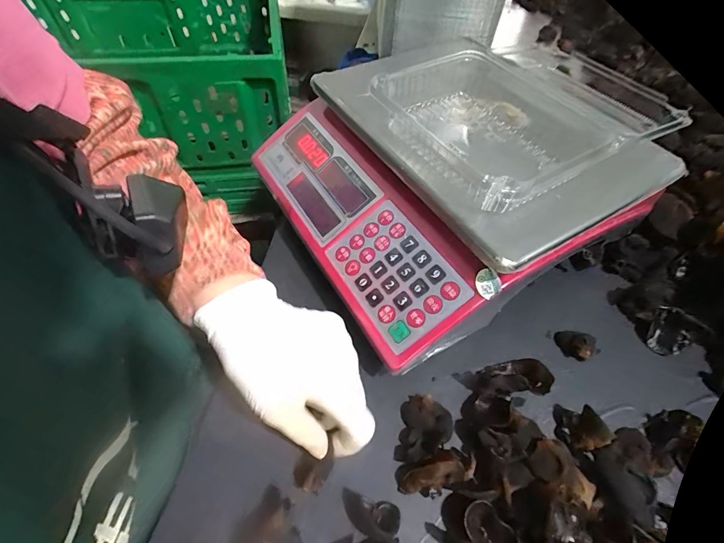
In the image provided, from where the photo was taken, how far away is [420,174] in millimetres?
303

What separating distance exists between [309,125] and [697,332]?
1.381ft

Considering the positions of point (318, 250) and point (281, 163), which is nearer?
point (318, 250)

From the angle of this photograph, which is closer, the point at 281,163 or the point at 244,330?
the point at 244,330

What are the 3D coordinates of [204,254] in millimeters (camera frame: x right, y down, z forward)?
(-103, -11, 237)

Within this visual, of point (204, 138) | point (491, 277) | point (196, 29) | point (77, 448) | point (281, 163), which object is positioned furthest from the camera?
point (196, 29)

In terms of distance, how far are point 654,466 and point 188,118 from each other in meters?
0.618

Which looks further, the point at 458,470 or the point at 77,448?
the point at 458,470

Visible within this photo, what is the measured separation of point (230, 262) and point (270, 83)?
0.342 meters

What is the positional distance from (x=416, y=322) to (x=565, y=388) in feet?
0.500

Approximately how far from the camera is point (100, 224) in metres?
0.174

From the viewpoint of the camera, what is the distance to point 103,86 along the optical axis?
273 millimetres

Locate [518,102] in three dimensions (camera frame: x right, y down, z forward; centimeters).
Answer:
(14.9, -16.1, 34.2)

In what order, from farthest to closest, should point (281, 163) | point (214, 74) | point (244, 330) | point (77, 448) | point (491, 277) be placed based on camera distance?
point (214, 74) > point (281, 163) > point (491, 277) > point (244, 330) > point (77, 448)

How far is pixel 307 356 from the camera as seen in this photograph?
246mm

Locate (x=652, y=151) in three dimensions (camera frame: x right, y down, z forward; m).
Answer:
(0.252, -0.104, 0.312)

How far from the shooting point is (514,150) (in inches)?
12.76

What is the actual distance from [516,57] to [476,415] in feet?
1.156

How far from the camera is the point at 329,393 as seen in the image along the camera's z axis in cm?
23.8

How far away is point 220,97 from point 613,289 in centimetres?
52.6

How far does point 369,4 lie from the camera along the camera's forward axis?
0.939m

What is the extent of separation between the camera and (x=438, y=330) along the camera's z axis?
0.273 metres

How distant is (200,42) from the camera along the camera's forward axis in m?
0.735
